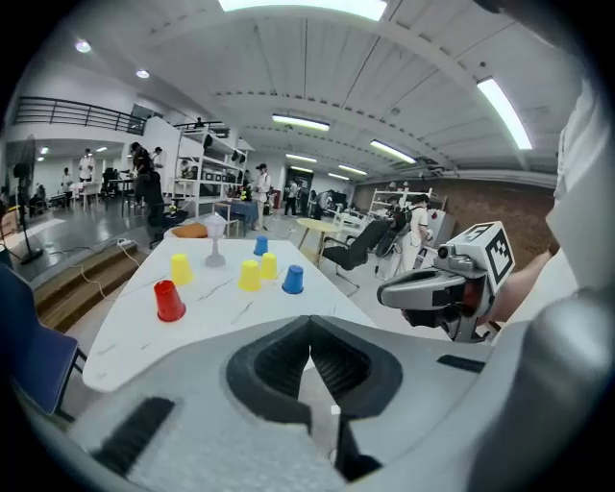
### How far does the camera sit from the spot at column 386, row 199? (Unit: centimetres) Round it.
It's about 490 centimetres away.

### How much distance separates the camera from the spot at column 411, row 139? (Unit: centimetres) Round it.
239 centimetres, roughly.

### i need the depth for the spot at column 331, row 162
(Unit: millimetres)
5297 millimetres or so.

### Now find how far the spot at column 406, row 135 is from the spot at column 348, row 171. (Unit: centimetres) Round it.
About 306 centimetres.

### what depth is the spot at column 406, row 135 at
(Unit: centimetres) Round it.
About 234 centimetres from the camera.

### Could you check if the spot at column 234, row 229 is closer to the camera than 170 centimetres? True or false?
False.

